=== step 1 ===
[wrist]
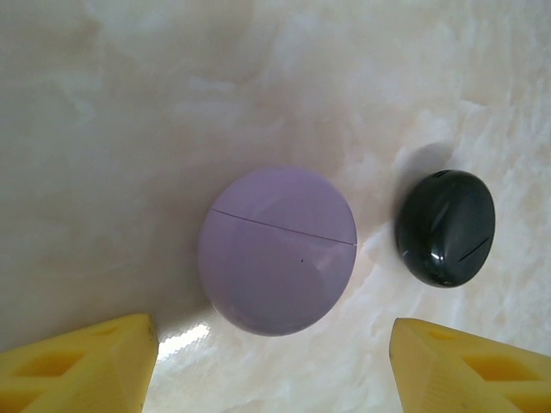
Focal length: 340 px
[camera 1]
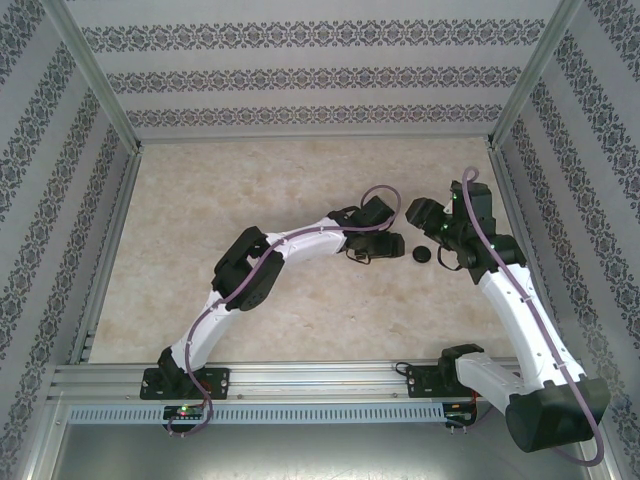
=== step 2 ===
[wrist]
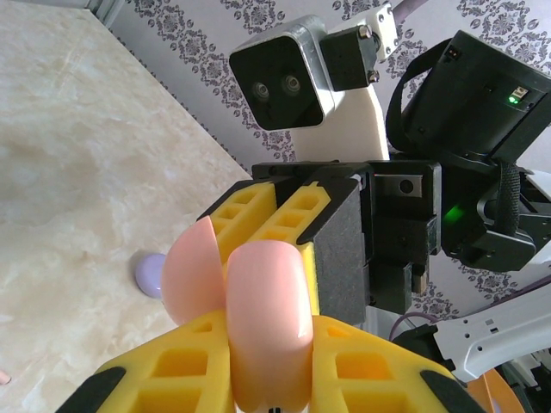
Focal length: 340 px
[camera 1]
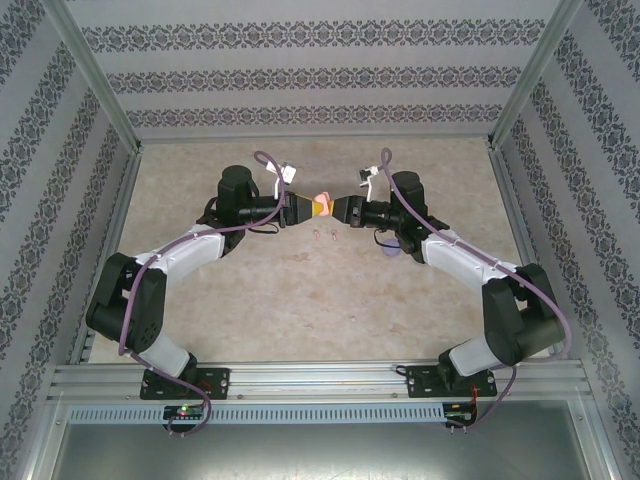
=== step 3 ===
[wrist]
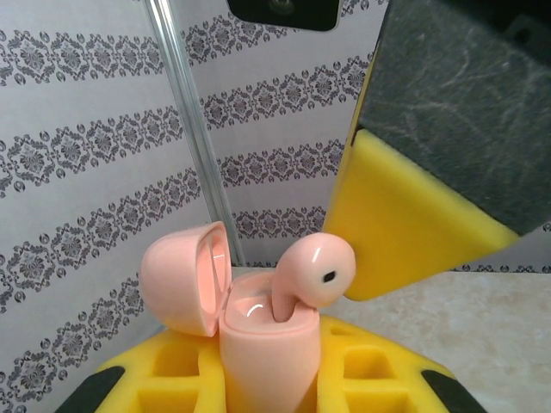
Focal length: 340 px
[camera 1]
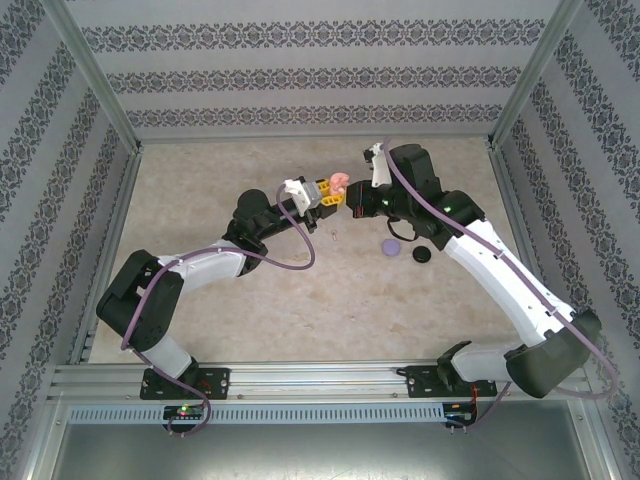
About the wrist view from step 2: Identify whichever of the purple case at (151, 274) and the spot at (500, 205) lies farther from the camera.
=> The purple case at (151, 274) lies farther out.
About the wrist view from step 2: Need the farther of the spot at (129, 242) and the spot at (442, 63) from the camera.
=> The spot at (129, 242) is more distant.
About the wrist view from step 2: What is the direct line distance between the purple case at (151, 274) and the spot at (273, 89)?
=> Around 25.7 centimetres, point to point.
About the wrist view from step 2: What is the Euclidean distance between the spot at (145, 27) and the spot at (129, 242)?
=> Straight line: 50.3 centimetres.
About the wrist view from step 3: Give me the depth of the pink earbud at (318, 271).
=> It's roughly 6.8 centimetres from the lens.
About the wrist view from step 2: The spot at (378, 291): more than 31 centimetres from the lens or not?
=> No
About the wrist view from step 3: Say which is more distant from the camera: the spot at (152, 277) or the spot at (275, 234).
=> Probably the spot at (275, 234).
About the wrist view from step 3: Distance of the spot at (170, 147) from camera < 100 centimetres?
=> Yes
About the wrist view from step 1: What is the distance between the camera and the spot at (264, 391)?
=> Roughly 11.8 centimetres.
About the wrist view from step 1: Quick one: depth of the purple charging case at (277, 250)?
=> About 8.8 centimetres.
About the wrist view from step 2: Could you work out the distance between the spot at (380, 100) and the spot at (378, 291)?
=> They're about 53.8 centimetres apart.
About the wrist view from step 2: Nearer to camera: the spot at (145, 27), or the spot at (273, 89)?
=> The spot at (273, 89), I think.
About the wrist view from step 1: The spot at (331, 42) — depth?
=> Looks like 11.2 centimetres.
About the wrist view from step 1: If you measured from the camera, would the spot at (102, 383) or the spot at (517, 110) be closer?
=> That would be the spot at (102, 383).
